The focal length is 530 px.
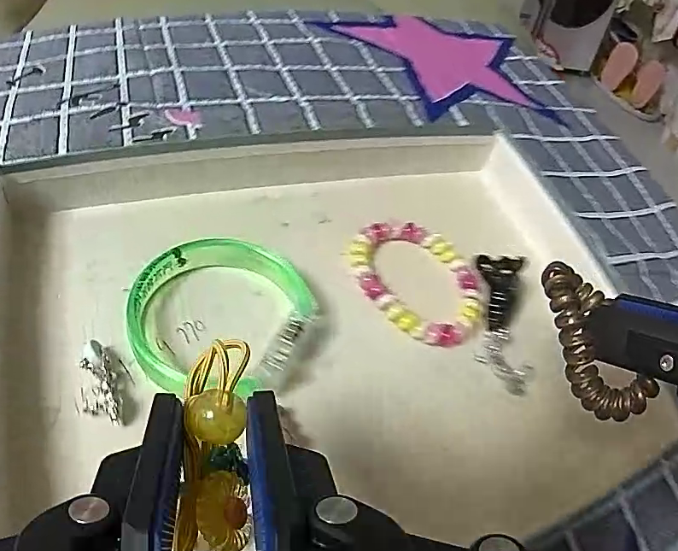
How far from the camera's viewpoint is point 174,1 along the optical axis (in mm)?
661

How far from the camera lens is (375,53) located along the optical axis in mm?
420

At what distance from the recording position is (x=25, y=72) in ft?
1.030

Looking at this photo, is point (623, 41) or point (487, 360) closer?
point (487, 360)

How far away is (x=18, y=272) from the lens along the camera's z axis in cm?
20.3

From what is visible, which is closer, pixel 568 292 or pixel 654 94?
pixel 568 292

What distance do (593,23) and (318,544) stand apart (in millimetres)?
2208

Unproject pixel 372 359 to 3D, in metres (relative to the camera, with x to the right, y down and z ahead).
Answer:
(0.015, 0.036, 0.224)

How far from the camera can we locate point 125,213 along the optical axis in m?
0.244

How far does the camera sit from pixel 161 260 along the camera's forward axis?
0.217m

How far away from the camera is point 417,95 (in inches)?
15.21

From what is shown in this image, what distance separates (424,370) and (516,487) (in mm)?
66

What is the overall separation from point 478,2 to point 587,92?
4.733 feet

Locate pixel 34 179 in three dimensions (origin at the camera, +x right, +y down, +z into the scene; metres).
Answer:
(-0.142, -0.046, 0.216)

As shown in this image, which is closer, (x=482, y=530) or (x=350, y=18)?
(x=482, y=530)

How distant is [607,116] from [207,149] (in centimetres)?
199.1

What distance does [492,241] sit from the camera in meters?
0.294

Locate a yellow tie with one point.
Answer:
(211, 416)
